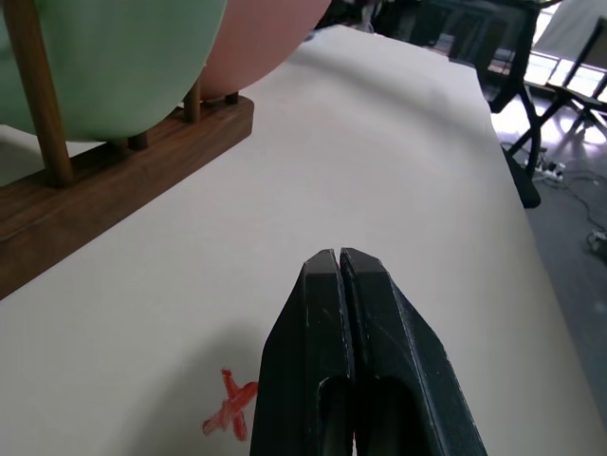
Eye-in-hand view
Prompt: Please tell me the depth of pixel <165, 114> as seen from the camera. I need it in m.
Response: about 0.156 meters

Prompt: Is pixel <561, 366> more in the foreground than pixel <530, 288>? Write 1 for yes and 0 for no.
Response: 1

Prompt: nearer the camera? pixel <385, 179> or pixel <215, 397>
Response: pixel <215, 397>

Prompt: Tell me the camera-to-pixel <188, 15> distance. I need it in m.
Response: about 0.114 meters

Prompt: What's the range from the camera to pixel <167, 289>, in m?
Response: about 0.142 meters

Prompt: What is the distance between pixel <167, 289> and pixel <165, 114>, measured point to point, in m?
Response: about 0.073 meters

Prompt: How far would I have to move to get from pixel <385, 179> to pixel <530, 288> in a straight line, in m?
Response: about 0.101 meters

